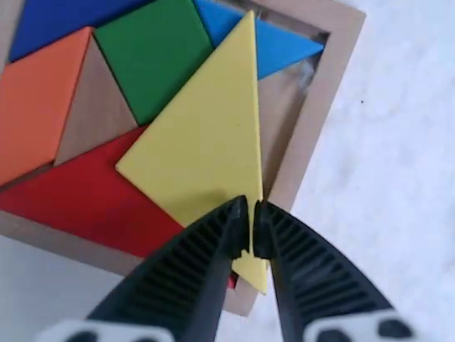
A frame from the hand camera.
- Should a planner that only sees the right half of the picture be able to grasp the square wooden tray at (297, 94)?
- yes
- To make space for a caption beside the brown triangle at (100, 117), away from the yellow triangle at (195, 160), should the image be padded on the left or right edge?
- left
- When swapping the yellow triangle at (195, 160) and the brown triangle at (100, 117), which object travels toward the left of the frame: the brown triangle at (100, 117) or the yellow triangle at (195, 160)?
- the yellow triangle
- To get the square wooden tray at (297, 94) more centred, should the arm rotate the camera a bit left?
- no
